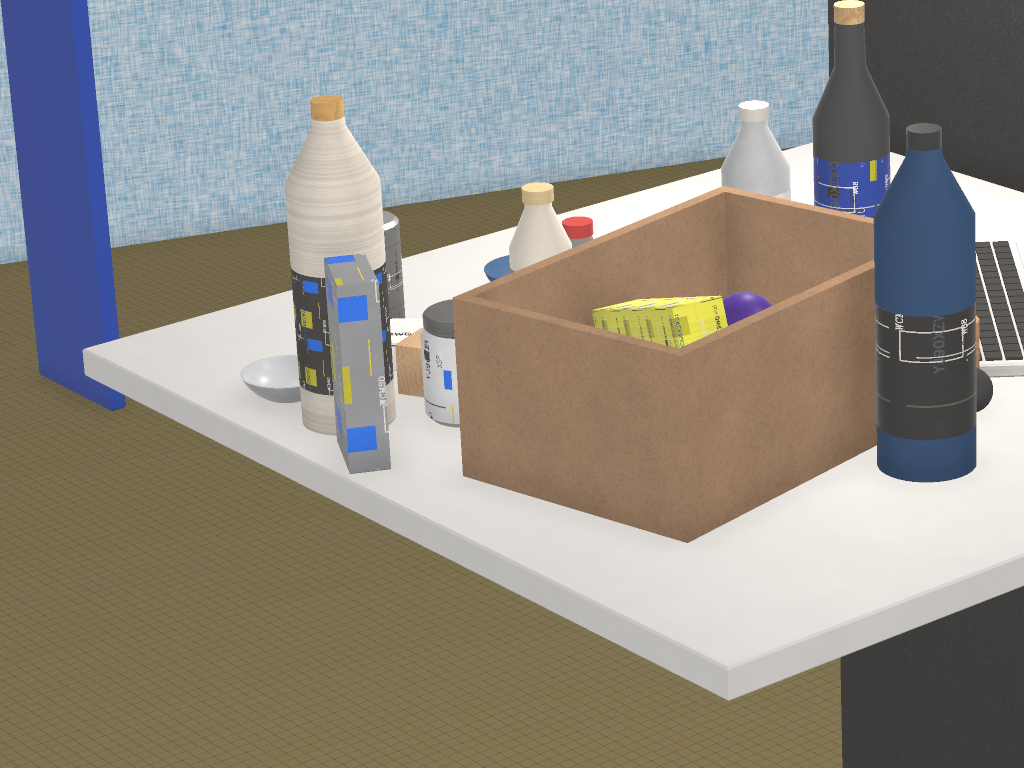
How far does the camera sit from the bottle at [925, 318]? ~10.0 feet
Please report the distance between the lens and the box at [664, 319]. ~10.1 feet
Is the surface at [814, 376] out past 5 feet from the camera? Answer yes or no. yes
Checking: how far is the surface at [726, 482] from my camera right now? ~10.0 feet
How far is the surface at [907, 564] to the surface at [814, 376]? ~0.8 feet
The surface at [634, 504] is less than 5 feet from camera, true? Answer yes or no. no
Under 20 feet from the camera, the surface at [335, 359]? Answer yes or no. yes
how far apart the bottle at [925, 318] and the box at [664, 319] ~0.7 feet
